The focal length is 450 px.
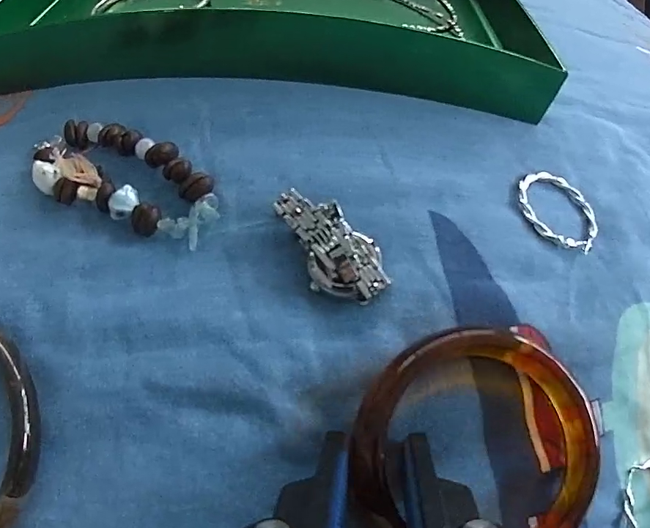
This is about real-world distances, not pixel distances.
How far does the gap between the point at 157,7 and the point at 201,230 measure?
0.571 ft

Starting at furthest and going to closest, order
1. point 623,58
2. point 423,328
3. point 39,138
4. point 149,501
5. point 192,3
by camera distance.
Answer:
point 623,58, point 192,3, point 39,138, point 423,328, point 149,501

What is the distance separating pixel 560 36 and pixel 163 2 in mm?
283

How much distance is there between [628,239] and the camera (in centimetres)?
16.9

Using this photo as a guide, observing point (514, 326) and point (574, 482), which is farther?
point (514, 326)

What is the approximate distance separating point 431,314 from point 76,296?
0.112 m

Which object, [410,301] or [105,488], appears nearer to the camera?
[105,488]

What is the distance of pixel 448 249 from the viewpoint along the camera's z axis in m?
0.149

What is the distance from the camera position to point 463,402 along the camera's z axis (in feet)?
0.401

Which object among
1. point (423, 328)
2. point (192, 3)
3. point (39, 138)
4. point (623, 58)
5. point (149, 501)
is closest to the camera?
point (149, 501)

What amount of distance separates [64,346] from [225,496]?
0.216 ft

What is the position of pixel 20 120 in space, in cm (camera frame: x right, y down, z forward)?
(-14.1, -7.1, 16.5)

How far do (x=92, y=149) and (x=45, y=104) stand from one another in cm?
5.3

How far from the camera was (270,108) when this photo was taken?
175mm

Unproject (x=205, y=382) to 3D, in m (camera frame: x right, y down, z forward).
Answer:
(-0.033, 0.032, 0.118)

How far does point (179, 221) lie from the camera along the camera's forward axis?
14.1 centimetres

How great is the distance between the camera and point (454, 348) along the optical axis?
124 millimetres

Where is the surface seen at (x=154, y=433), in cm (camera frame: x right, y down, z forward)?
(-4.7, 4.4, 11.0)

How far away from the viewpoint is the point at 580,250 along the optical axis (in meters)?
0.159

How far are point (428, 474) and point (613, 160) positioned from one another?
0.649 feet

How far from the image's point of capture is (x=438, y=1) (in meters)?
0.267

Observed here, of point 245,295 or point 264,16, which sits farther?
point 264,16

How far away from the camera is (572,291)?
0.485 ft
